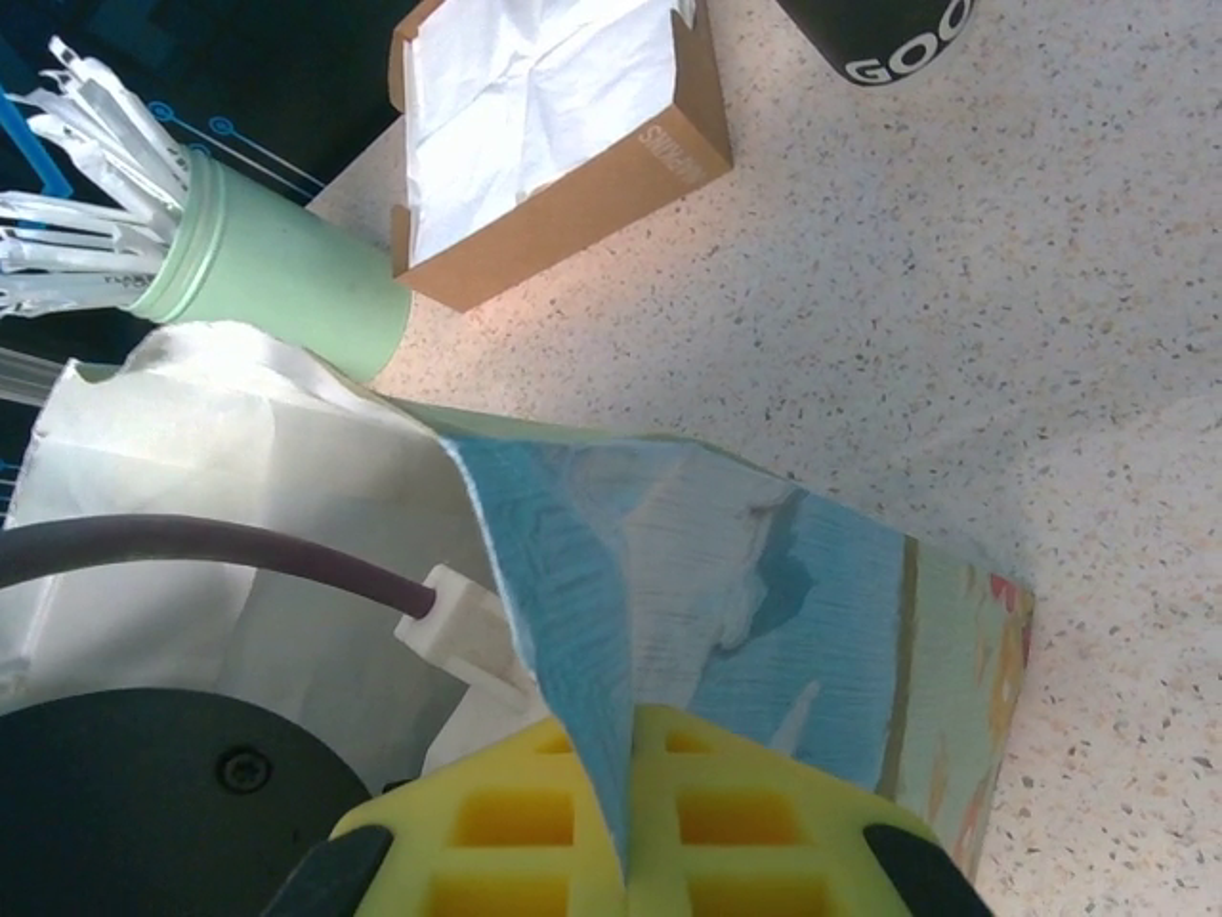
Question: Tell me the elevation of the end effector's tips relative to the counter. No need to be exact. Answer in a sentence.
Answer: The tips are 0.22 metres up.

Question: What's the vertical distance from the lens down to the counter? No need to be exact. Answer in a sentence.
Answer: The camera is at 0.30 metres.

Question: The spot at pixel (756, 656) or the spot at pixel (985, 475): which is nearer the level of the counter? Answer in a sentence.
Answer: The spot at pixel (985, 475) is lower.

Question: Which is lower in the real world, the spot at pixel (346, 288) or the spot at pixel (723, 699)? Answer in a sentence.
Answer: The spot at pixel (346, 288) is lower.

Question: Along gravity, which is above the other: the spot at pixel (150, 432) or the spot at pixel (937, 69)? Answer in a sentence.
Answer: The spot at pixel (150, 432) is higher.

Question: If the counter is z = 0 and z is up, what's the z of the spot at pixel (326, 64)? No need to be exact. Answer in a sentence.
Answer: Its height is 0.06 metres.

